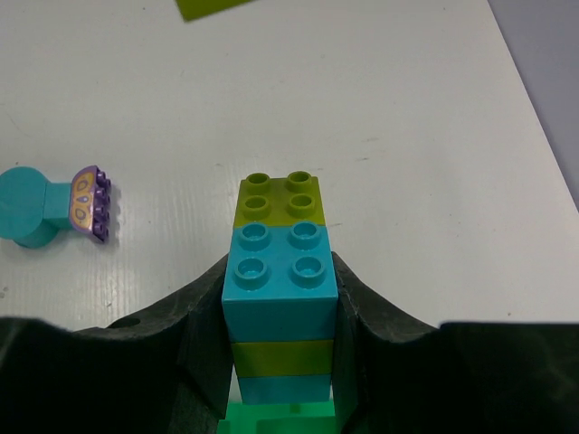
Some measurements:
Q1. How far would I have to move to get from the point at (x=393, y=110) to the point at (x=462, y=89) in a straight line? (in inches) Reply in plain English.
A1. The Euclidean distance from the point at (x=393, y=110) to the point at (x=462, y=89) measures 4.4 in.

Q2. How far would I have to move to get from the point at (x=498, y=165) to the point at (x=71, y=282) in a straight line? (in inches) Reply in plain English.
A2. The Euclidean distance from the point at (x=498, y=165) to the point at (x=71, y=282) measures 18.7 in.

Q3. How far would I have to move to get from the point at (x=344, y=57) to the point at (x=518, y=36) in a straight line? (in inches) Reply in plain English.
A3. The Euclidean distance from the point at (x=344, y=57) to the point at (x=518, y=36) measures 10.5 in.

